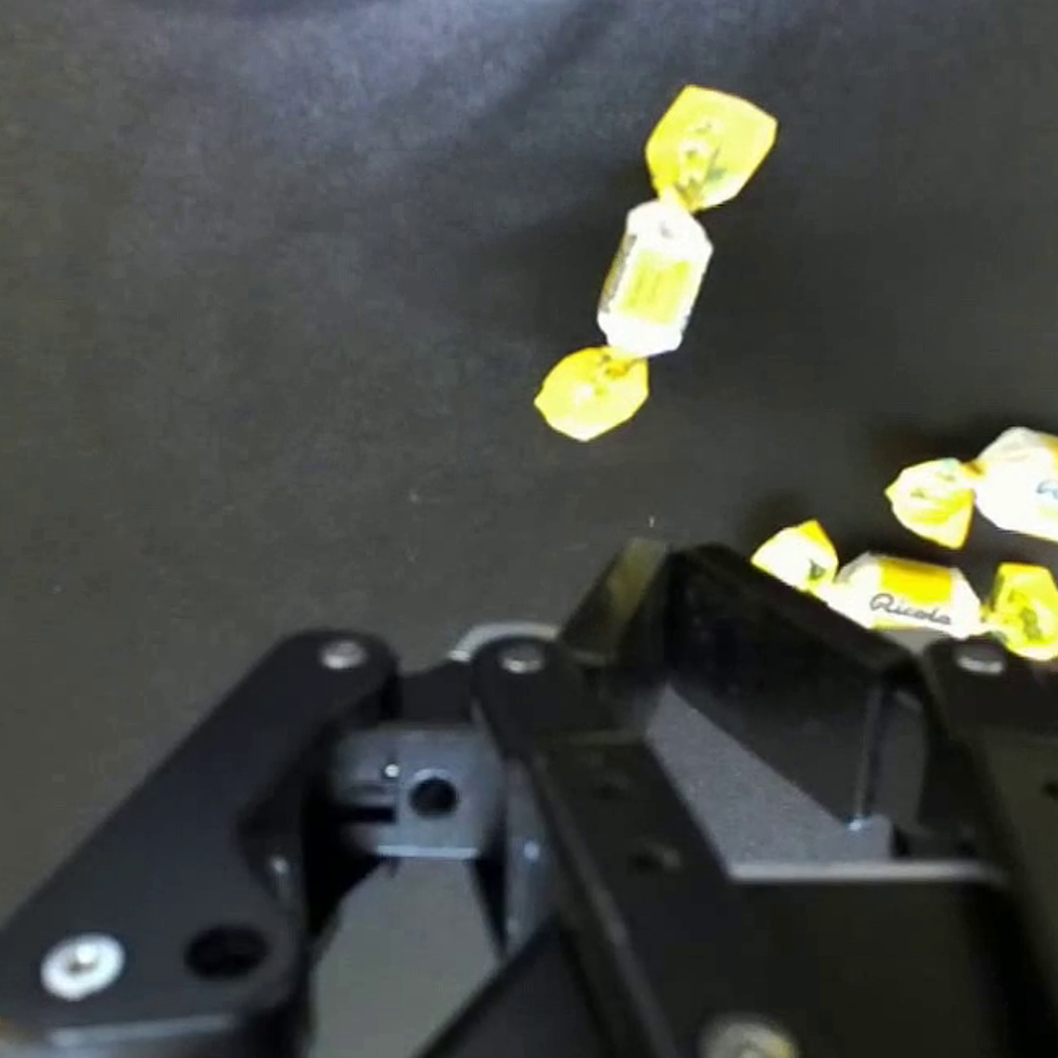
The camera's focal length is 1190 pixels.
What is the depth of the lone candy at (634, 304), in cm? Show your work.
True size ≈ 6.3 cm
Endpoints: (574, 437), (730, 96)
Size in pixels = √((730 - 574)² + (437 - 96)²) = 375 px
Depth = focal length · true size / size in pixels = 1190 · 6.3 / 375 = 20.0 cm
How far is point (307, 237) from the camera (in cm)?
21.3
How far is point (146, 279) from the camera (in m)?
0.22
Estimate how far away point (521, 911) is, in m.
0.11
